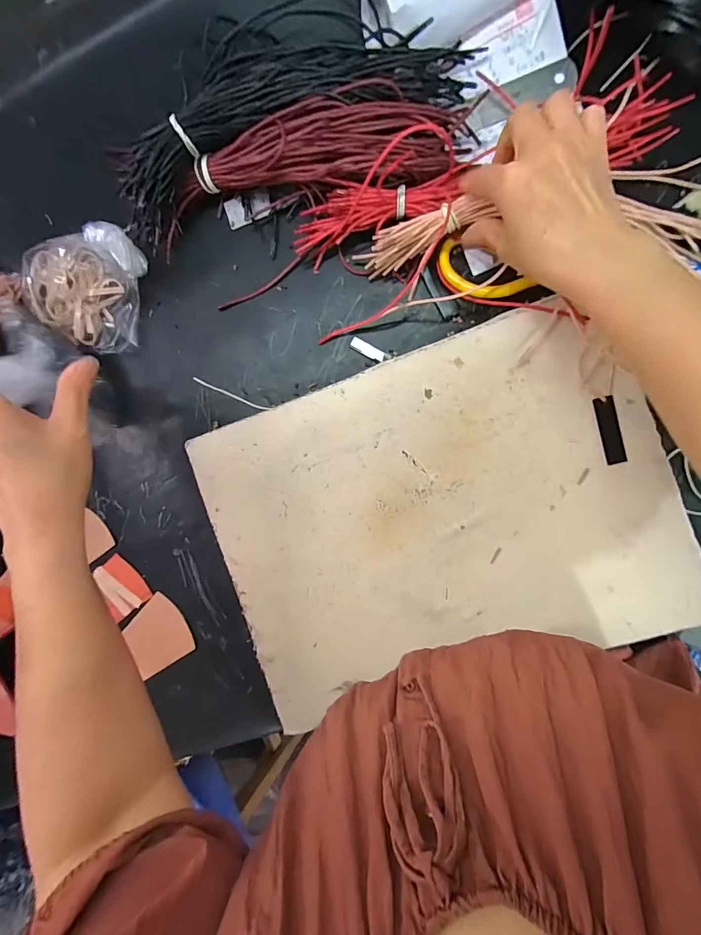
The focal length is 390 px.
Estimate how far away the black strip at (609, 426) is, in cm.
32.9
